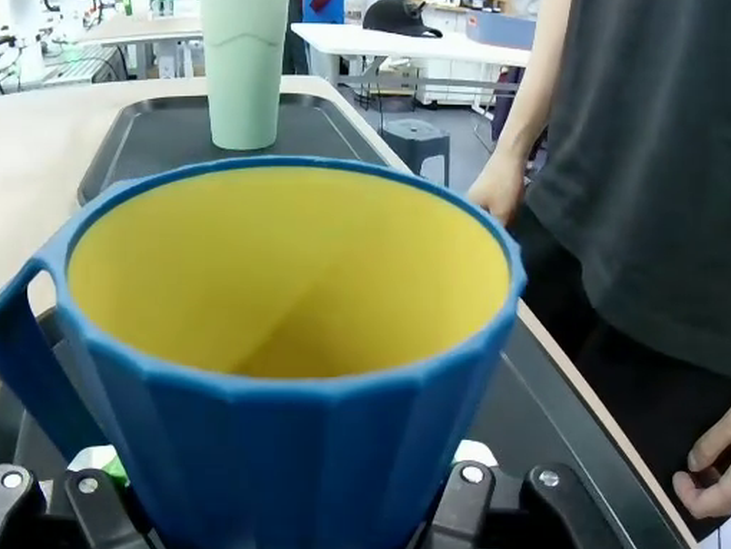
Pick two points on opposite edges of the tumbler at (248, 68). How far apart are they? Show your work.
Real span ≈ 7.4 cm
Edges: (205, 68), (281, 68)
Span in the image = 281 - 205 = 76 px
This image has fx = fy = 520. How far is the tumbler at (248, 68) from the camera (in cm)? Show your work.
Depth = focal length * real span / span in the image = 520 * 7.4 / 76 = 50.6 cm
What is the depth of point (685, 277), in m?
0.279
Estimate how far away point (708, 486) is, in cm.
26.3
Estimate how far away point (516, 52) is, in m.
1.418
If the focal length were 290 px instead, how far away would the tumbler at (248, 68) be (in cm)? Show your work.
Depth = focal length * real span / span in the image = 290 * 7.4 / 76 = 28.2 cm
